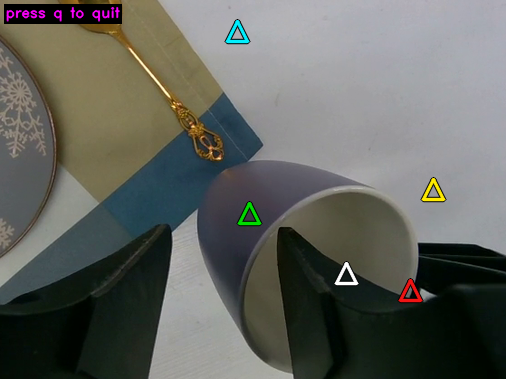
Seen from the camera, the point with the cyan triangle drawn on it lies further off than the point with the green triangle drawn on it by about seven inches.
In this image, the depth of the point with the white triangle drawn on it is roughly four inches.
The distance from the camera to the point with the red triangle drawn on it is six inches.
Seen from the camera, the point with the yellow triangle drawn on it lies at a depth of seventeen inches.
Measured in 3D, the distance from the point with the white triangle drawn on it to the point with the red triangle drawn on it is three inches.
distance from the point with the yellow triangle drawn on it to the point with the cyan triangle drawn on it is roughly eleven inches
